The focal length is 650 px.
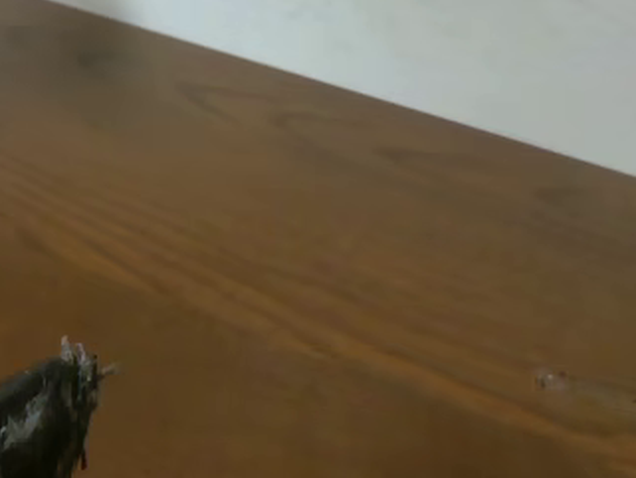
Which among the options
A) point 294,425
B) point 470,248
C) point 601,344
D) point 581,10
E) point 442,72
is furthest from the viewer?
point 442,72

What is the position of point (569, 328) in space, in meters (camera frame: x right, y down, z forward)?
(0.156, 0.055, 0.387)

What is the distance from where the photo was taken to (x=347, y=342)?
356 millimetres

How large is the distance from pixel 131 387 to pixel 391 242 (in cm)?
19.3

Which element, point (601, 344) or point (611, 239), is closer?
point (601, 344)

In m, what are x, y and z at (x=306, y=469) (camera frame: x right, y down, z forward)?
(-0.004, 0.100, 0.291)

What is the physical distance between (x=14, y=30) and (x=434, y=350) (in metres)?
0.53

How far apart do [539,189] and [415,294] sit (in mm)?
197

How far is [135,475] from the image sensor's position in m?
0.28

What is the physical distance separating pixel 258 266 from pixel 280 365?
0.263ft

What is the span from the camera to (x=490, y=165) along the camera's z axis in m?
0.55

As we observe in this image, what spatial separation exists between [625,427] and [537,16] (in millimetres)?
364

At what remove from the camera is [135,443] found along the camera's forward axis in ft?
0.96

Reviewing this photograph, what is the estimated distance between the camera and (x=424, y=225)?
461 mm

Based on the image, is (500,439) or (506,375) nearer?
(500,439)

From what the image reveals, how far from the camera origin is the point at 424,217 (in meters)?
0.47

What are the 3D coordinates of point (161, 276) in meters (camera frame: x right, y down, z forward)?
(-0.088, 0.021, 0.383)

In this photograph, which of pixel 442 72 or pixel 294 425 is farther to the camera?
pixel 442 72

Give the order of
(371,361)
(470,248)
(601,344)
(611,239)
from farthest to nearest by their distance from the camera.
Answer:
(611,239) → (470,248) → (601,344) → (371,361)

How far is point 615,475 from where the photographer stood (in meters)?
0.30

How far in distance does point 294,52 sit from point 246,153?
185 millimetres

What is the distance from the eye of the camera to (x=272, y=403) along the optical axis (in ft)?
1.04

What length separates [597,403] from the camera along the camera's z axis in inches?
13.36
